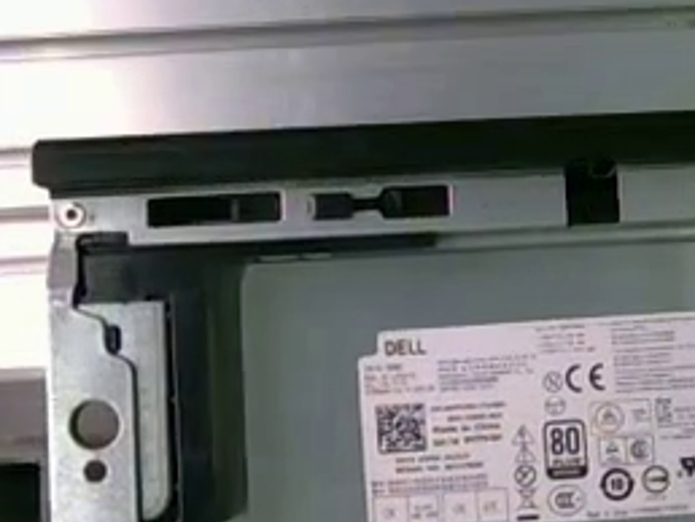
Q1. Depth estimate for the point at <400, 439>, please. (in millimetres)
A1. 221 millimetres

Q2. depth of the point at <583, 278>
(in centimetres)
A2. 22.0 centimetres

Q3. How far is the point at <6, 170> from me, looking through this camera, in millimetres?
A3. 395 millimetres

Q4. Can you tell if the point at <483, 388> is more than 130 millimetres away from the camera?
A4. yes

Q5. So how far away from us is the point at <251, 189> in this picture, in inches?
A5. 8.6 inches

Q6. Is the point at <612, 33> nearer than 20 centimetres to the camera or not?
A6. no

